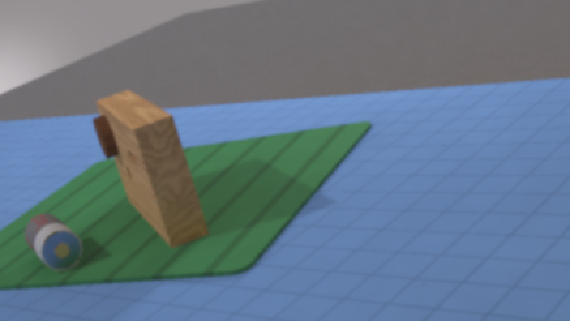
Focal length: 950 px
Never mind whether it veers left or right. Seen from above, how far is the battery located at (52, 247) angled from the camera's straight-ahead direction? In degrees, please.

23 deg.

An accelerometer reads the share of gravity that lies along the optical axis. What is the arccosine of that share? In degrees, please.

73 deg.

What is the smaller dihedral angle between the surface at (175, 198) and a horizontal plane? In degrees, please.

90 deg.

